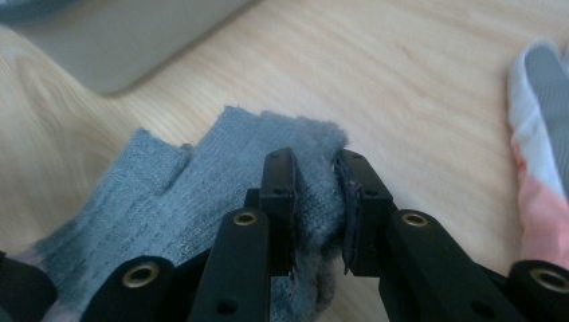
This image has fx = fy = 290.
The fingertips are 5.9 cm off the table.
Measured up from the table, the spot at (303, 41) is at 0.0 cm.
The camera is 16.0 cm above the table.
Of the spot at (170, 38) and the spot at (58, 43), the spot at (170, 38) is lower.
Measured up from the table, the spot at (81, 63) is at 3.9 cm.
